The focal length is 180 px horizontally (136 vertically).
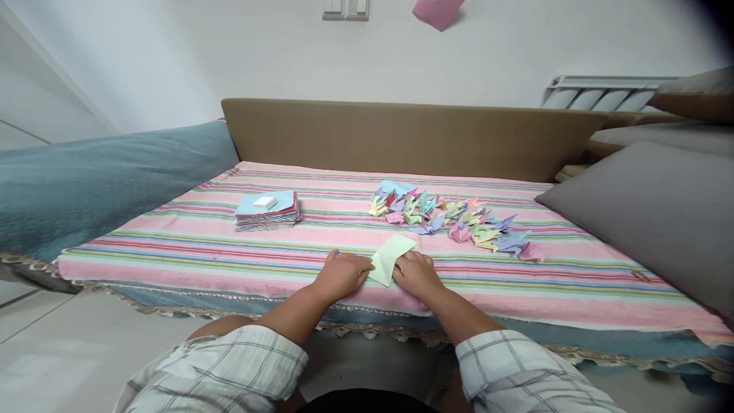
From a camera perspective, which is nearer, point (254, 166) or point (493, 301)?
point (493, 301)

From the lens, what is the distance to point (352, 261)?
1.089 ft

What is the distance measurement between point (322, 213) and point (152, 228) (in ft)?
1.418

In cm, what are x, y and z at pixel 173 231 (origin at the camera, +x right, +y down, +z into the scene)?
(-47.0, 8.1, 46.3)

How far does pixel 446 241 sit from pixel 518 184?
66.1 cm

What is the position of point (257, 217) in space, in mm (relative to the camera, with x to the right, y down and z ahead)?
(-241, 32, 431)

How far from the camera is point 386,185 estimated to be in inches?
27.22

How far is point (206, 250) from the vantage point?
41.5 cm

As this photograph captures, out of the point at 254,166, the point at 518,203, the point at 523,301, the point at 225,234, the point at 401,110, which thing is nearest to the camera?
the point at 523,301

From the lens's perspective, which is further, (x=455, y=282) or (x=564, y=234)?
(x=564, y=234)

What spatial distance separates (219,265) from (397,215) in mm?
430

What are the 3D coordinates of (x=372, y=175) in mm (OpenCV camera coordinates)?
(49, -155, 680)

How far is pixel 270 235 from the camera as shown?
0.460 m

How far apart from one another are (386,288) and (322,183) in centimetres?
46.8

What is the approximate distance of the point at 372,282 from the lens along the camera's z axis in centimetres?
35.6

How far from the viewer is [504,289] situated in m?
0.349

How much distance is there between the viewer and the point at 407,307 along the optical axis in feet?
1.158

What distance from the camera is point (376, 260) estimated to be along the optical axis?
0.395 metres

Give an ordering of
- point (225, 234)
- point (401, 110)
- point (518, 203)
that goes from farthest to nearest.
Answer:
point (401, 110)
point (518, 203)
point (225, 234)

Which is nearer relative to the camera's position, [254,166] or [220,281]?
[220,281]

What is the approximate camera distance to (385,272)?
0.366 m

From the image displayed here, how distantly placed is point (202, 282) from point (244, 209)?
0.216m

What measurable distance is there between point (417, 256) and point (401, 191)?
0.360 m
